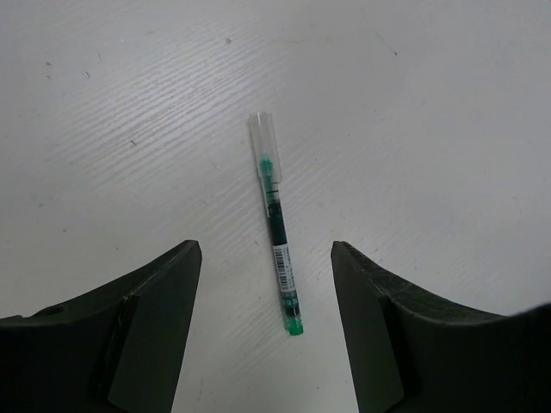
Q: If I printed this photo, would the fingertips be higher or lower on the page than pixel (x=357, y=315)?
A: Higher.
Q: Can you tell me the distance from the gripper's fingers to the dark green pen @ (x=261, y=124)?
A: About 3.6 inches.
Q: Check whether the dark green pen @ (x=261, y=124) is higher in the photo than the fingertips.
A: Yes.
